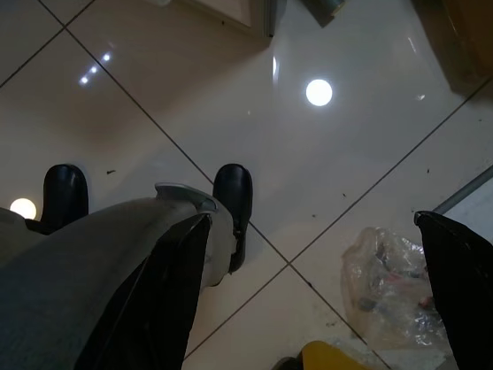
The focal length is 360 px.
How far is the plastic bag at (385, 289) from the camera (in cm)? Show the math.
True size ≈ 19.8 cm
Edge pixels: (369, 228), (402, 348)
Size in the image = √((402 - 369)² + (348 - 228)²) = 124 px
Distance from the camera = focal length · true size / size in the image = 360 · 19.8 / 124 = 57.5 cm
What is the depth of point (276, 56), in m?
0.612
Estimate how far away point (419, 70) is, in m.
0.628
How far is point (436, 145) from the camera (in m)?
0.634
